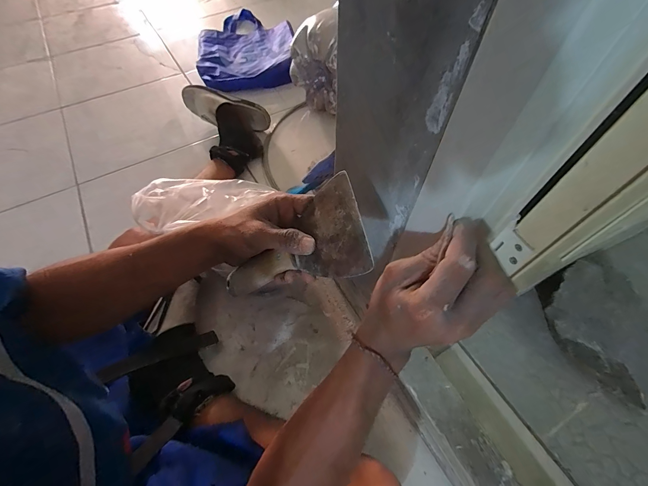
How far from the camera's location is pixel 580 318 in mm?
484

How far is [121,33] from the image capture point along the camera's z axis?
126.8 cm

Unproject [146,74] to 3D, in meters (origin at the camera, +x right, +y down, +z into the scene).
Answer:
(-0.663, -0.630, 1.113)

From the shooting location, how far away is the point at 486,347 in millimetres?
561

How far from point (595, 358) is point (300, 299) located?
507 millimetres

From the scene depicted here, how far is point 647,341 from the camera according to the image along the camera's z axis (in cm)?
49.1

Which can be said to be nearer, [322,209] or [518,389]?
[322,209]

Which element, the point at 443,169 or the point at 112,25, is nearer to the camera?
the point at 443,169

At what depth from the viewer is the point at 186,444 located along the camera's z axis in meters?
0.396

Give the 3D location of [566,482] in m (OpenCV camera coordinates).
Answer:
(0.366, 0.360, 0.448)

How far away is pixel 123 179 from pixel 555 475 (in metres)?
1.090

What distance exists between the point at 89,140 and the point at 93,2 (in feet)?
4.212

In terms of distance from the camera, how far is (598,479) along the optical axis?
454 millimetres

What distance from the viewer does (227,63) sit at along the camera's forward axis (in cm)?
111.9

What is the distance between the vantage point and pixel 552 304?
0.515 meters

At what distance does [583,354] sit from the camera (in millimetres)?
491

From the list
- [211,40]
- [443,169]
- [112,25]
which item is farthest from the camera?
[112,25]

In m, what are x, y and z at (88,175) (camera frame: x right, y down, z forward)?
(-0.636, -0.182, 0.801)

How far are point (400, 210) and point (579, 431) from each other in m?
0.528

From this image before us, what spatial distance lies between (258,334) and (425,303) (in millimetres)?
435

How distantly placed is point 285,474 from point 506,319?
1.656 feet

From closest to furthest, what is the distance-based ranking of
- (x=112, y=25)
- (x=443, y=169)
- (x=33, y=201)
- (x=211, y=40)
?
(x=443, y=169) < (x=33, y=201) < (x=211, y=40) < (x=112, y=25)

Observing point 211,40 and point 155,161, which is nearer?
point 155,161
